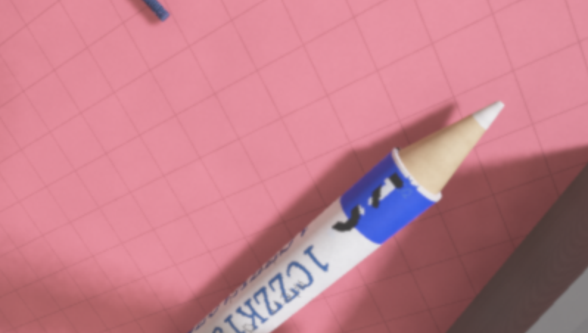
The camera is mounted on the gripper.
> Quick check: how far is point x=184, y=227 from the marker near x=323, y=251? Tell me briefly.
Just about 4.8 cm.
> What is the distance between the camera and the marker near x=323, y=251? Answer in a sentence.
I'd say 12.8 cm.
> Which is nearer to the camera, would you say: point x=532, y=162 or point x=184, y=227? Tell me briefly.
Closer: point x=532, y=162
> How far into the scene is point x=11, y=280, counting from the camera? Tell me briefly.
Approximately 17.6 cm.
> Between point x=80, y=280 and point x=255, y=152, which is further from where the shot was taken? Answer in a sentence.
Point x=80, y=280 is more distant.
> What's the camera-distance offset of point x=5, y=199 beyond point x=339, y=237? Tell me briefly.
Looks like 3.9 cm.
